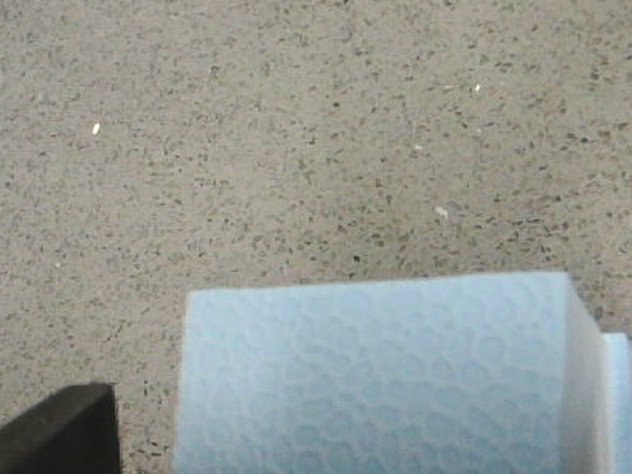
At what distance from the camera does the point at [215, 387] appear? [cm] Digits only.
11.5
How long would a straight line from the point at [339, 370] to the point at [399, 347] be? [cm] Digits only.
1.0
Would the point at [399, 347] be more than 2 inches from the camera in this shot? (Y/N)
Y
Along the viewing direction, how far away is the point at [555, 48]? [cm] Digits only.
24.0
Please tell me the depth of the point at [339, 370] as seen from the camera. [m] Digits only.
0.107
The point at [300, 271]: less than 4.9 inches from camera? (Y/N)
N
